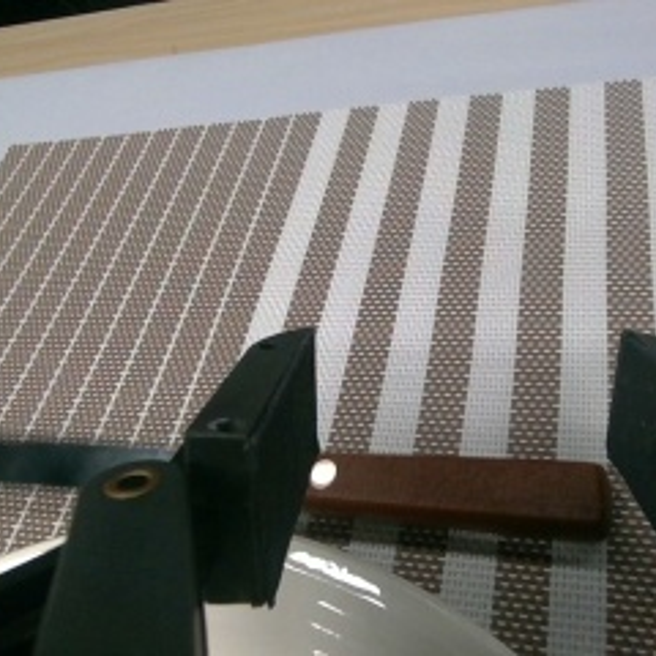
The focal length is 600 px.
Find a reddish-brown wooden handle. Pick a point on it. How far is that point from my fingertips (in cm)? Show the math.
Where the fingertips would meet: at (453, 362), depth ≈ 11.2 cm
Reddish-brown wooden handle: at (520, 498), depth ≈ 12.6 cm
Ahead = object depth - fingertip depth = 12.6 - 11.2 = 1.4 cm
Right of the fingertips ≈ 1.5 cm
Down from the fingertips ≈ 3.0 cm
Distance = √(ahead² + right² + down²) = √(1.4² + 1.5² + 3.0²) = 3.6 cm
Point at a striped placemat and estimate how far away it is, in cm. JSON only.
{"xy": [476, 230], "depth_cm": 17.7}
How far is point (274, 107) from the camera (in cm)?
23.3
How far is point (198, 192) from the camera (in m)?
0.216
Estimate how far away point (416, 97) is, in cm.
21.7
